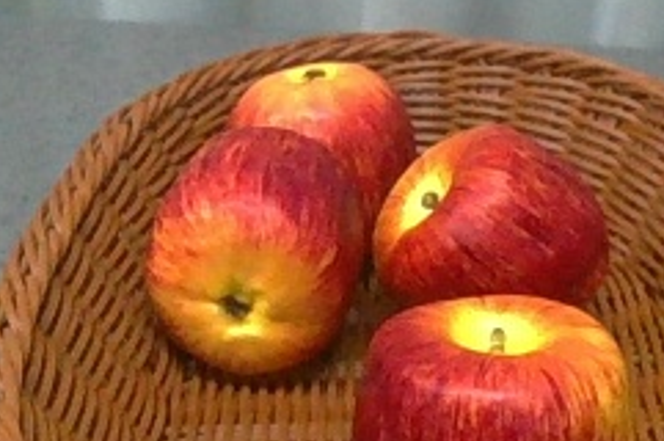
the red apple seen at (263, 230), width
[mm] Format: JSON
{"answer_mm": 61}

